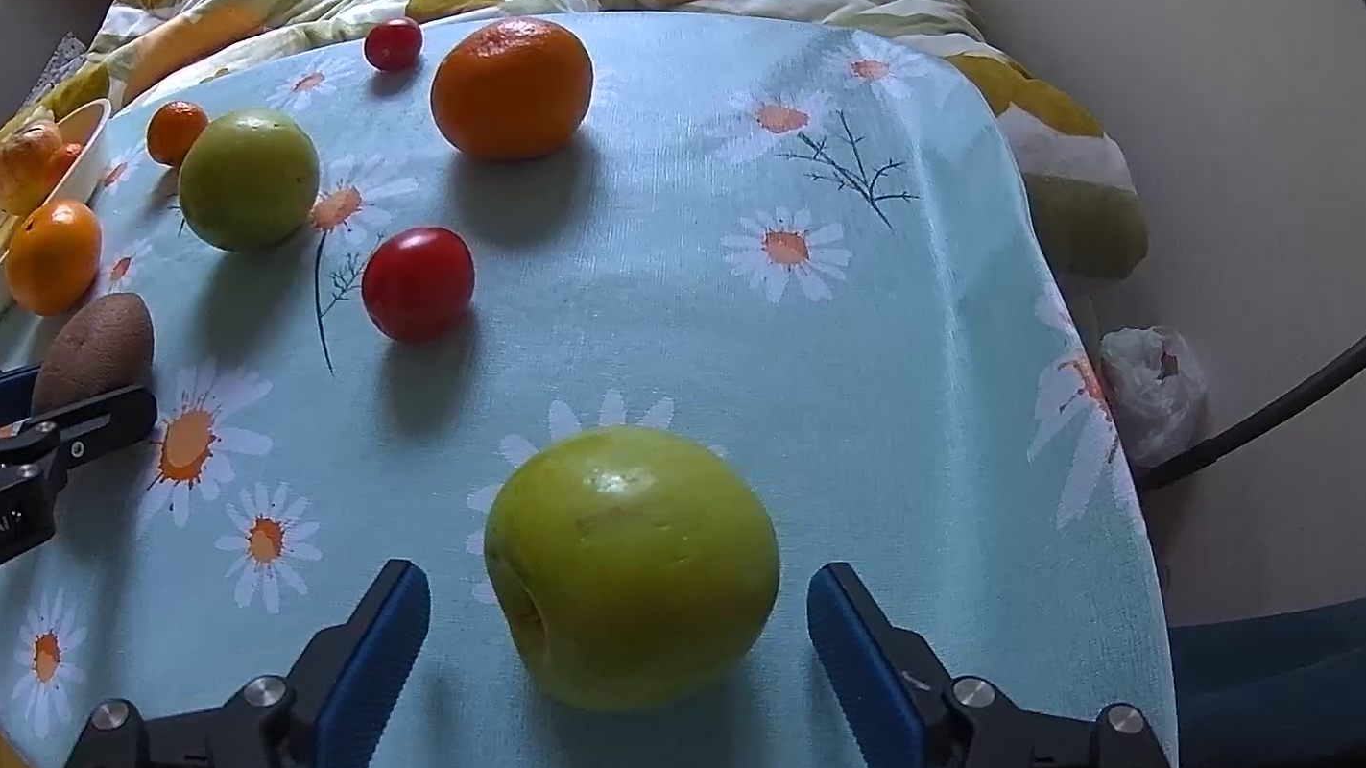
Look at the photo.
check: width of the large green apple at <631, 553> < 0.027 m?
no

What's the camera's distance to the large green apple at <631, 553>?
around 0.085 m

